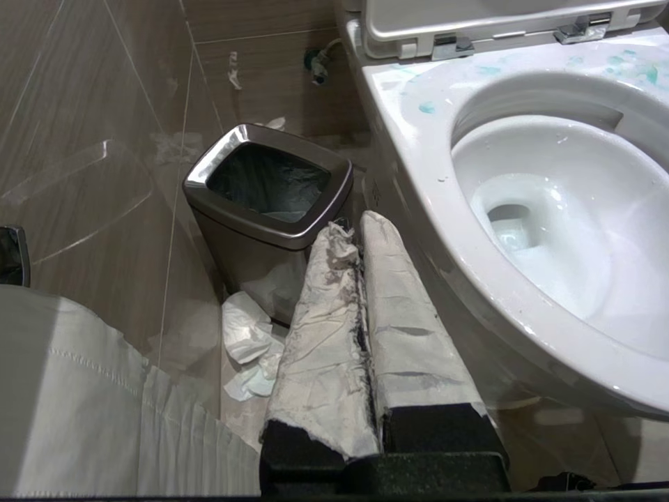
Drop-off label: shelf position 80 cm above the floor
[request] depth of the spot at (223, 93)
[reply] 107.9 cm
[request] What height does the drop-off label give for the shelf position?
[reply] The label gives a height of 80 cm.
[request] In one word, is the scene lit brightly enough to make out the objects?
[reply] Yes
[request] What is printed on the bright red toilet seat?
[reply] The toilet is white, not red.
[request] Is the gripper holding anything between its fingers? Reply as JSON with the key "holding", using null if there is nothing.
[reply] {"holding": null}
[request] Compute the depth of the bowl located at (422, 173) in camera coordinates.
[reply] 52.0 cm
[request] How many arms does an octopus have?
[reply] An octopus has eight arms.
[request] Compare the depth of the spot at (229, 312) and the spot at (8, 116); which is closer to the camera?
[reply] the spot at (8, 116)
